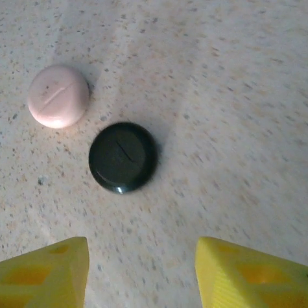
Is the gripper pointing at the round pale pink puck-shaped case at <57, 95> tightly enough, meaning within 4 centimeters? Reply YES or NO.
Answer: NO
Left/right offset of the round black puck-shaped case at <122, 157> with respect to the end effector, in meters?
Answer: 0.01 meters to the left
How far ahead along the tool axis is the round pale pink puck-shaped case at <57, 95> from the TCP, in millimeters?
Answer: 117 millimeters
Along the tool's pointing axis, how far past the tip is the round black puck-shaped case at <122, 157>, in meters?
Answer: 0.08 meters
